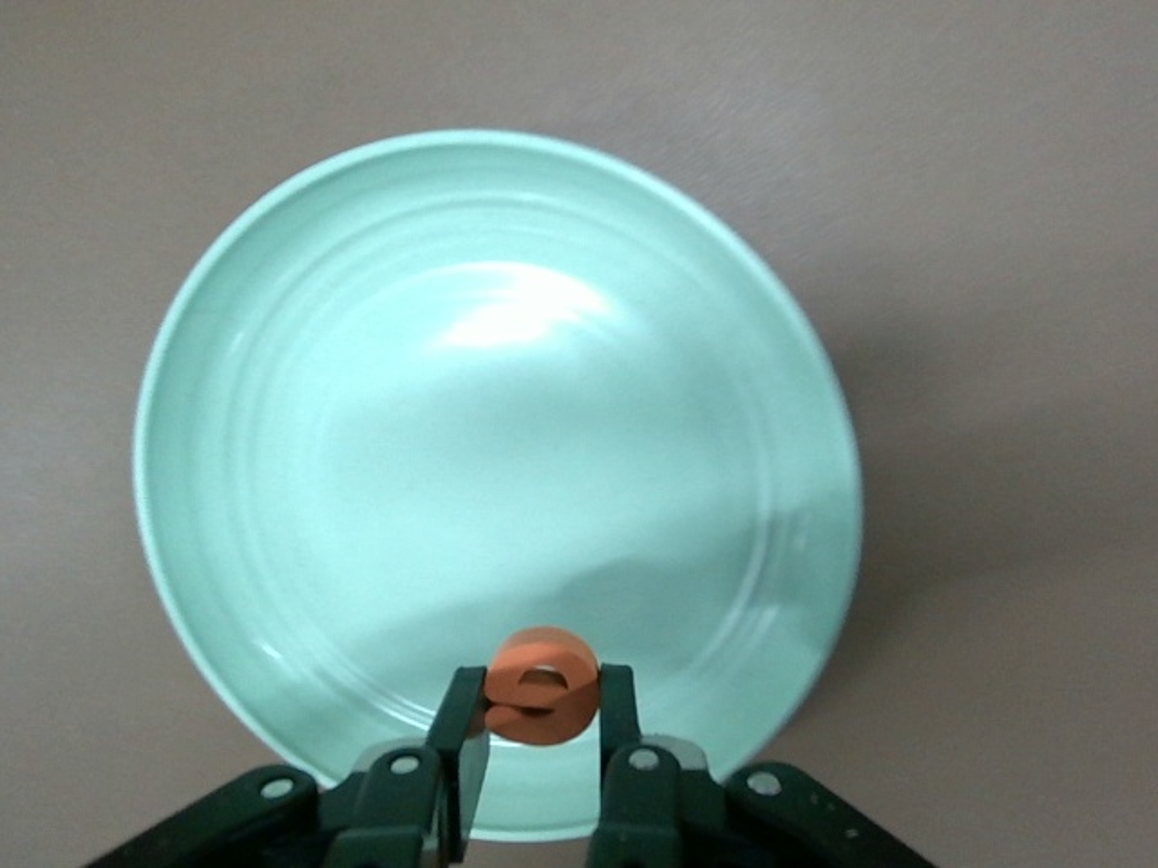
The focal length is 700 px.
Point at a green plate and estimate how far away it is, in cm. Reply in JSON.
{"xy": [489, 418], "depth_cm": 20.2}
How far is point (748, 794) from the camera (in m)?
0.11
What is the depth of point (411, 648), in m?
0.22
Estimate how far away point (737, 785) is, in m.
0.11
